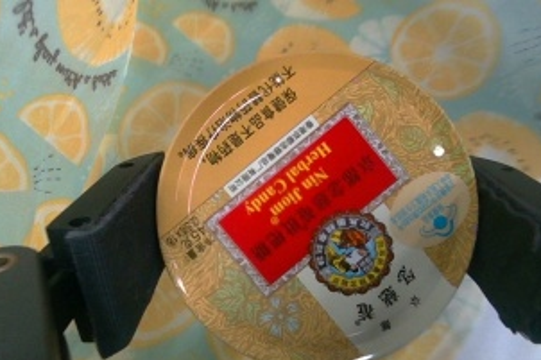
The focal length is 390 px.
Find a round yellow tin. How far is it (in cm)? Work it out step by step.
Pixel: (317, 196)
Edge pixels: (158, 212), (475, 212)
Size in the image = 475 - 158 = 317 px
Real size: about 6.5 cm
Distance = focal length * real size / size in the image = 390 * 6.5 / 317 = 8.0 cm
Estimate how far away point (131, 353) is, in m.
0.147
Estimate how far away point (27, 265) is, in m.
0.066
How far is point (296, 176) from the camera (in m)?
0.078
